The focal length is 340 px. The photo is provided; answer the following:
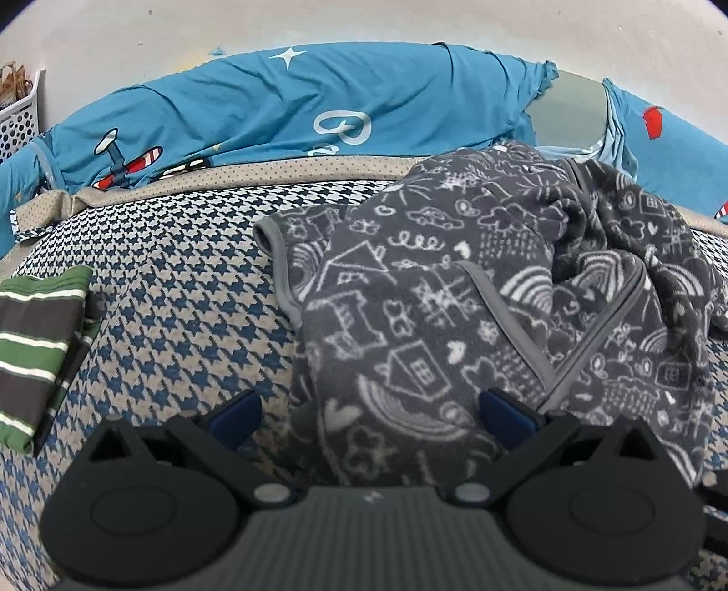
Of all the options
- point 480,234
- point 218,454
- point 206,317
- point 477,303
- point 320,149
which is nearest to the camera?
point 218,454

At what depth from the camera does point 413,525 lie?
5.2 centimetres

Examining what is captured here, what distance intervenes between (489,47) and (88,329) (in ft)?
1.992

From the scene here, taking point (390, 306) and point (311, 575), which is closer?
point (311, 575)

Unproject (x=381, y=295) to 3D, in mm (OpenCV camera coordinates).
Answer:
(5, -9, 170)

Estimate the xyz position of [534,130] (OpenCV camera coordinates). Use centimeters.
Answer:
(21.5, -24.2, 36.5)

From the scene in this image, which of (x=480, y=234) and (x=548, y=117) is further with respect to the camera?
(x=548, y=117)

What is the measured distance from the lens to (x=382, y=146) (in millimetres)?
392

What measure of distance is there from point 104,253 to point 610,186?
0.550m

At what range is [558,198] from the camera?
0.208 metres

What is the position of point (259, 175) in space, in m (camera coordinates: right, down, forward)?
(-0.144, -0.176, 0.391)

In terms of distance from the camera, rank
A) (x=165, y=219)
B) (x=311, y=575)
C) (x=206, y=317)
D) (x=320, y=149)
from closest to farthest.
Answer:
(x=311, y=575)
(x=206, y=317)
(x=165, y=219)
(x=320, y=149)

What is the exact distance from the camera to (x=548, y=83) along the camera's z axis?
32.0 cm

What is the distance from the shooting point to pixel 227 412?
10.7cm

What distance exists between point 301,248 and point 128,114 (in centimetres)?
45.4

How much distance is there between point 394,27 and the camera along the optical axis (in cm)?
36.0

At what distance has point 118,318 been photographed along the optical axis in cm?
23.5

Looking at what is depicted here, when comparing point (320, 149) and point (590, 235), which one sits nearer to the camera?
point (590, 235)

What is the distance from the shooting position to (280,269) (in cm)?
21.7

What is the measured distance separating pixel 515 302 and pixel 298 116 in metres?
0.365

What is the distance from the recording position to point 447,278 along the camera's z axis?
0.552ft

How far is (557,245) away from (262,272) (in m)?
0.235

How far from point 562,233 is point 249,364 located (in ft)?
0.771
